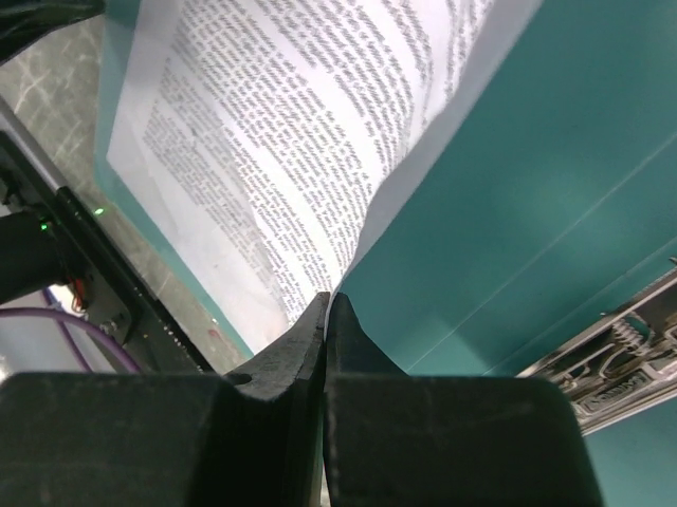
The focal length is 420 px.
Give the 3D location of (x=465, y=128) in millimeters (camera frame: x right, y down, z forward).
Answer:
(38, -39, 132)

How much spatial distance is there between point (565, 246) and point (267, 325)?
159 millimetres

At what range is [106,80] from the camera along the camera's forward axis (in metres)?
0.235

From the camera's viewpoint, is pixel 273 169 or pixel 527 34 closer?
pixel 527 34

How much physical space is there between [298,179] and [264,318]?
0.289ft

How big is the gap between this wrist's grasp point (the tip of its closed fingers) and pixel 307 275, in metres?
0.053

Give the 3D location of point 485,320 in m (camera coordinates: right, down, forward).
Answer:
(0.051, 0.026, 0.155)

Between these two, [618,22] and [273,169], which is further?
[273,169]

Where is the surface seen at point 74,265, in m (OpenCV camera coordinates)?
(-0.216, 0.011, 0.326)

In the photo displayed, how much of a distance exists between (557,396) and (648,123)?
0.106 meters

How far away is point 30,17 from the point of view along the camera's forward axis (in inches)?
7.17

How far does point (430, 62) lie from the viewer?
0.132 meters

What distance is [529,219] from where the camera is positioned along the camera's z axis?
5.23 inches

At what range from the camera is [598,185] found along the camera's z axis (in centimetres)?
11.8

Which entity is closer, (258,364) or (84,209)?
(258,364)

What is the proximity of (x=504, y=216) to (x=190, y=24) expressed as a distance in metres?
0.156

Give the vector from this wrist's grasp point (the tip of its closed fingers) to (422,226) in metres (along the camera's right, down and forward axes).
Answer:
(0.033, -0.028, 0.005)

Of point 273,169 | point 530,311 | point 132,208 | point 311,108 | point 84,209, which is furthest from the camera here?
point 84,209

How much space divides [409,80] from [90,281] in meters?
0.304

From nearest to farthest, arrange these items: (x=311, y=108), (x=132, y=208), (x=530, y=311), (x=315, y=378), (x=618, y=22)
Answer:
(x=315, y=378) → (x=618, y=22) → (x=530, y=311) → (x=311, y=108) → (x=132, y=208)

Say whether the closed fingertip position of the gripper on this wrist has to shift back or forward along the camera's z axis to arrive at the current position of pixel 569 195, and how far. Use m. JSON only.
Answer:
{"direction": "back", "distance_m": 0.025}

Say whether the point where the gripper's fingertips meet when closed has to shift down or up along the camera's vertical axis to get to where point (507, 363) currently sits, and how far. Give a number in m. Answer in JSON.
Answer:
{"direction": "down", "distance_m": 0.024}

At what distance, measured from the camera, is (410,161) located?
0.488 ft

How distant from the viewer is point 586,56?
0.358 feet

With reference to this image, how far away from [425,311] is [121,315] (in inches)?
10.07

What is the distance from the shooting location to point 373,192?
0.162 m

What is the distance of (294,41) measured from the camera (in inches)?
6.15
